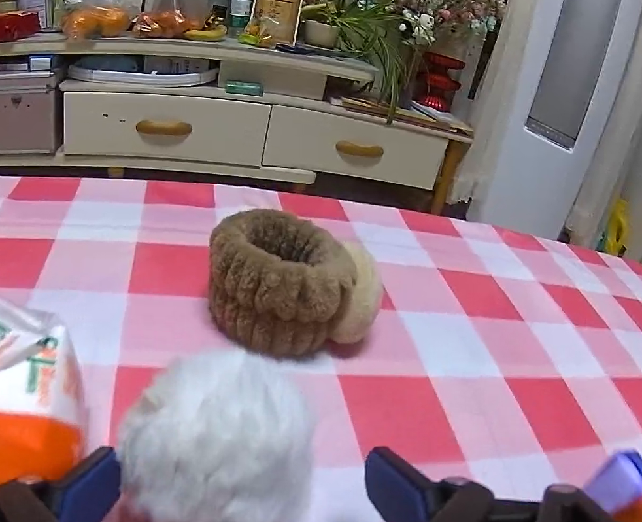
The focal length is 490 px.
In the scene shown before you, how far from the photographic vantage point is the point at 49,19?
1.017 m

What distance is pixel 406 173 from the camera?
1351mm

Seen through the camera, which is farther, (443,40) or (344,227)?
(443,40)

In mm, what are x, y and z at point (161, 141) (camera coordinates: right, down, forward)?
(-378, -303, 1135)

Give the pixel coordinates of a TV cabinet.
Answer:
[170,123]

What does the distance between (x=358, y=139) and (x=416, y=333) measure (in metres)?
1.063

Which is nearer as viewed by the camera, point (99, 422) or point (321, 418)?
point (99, 422)

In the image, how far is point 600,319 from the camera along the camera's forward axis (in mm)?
353

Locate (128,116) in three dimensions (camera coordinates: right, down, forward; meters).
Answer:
(-0.446, -0.362, 1.081)

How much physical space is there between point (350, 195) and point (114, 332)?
1224mm

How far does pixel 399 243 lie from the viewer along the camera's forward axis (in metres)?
0.356

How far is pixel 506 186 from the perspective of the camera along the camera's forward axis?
1.328 m

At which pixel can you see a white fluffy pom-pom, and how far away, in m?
(216, 464), 0.107 m

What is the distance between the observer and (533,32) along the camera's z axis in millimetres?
1135

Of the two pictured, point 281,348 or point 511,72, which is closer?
point 281,348

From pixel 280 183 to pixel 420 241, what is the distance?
984mm

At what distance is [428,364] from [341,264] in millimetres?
74

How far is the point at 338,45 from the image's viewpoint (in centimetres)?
125.9

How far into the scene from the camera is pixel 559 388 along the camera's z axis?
0.858 feet
